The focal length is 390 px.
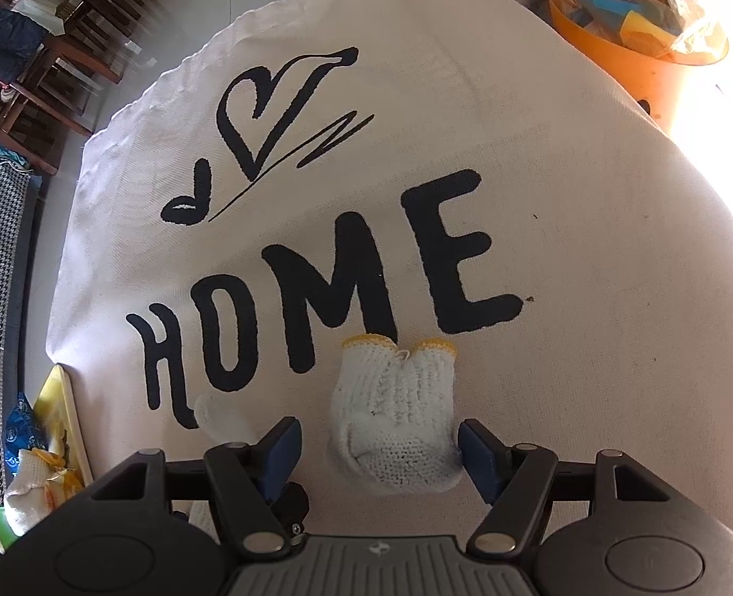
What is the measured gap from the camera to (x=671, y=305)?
146 mm

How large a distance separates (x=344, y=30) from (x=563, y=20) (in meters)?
0.195

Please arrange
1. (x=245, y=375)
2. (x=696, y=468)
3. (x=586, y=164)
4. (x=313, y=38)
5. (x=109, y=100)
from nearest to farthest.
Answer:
1. (x=696, y=468)
2. (x=586, y=164)
3. (x=245, y=375)
4. (x=313, y=38)
5. (x=109, y=100)

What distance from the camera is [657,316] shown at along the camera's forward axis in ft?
0.486

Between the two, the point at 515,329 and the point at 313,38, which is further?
the point at 313,38

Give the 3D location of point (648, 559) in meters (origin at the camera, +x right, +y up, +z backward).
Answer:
(0.045, -0.040, -0.040)

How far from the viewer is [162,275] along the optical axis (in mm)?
246

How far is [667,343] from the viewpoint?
14.3cm

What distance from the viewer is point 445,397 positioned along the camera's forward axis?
0.131 m

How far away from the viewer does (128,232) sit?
27.3 cm

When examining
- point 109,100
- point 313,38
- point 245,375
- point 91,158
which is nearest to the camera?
point 245,375

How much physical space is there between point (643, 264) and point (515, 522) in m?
0.157

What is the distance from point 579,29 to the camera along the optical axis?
9.47 inches

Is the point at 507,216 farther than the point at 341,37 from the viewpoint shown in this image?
No

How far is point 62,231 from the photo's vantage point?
103.3cm

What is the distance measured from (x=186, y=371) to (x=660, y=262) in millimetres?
290

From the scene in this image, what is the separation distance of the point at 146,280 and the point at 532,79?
0.278 m

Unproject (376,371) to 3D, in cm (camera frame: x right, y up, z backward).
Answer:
(0.3, -2.6, -13.8)

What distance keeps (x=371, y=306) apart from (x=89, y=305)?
0.248 metres

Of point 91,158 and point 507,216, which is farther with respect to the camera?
point 91,158

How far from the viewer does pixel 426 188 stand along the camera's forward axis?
0.634 ft

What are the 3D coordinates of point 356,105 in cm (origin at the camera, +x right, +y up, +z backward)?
(-0.7, 11.3, -21.3)

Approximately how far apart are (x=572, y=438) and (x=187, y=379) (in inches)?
9.19
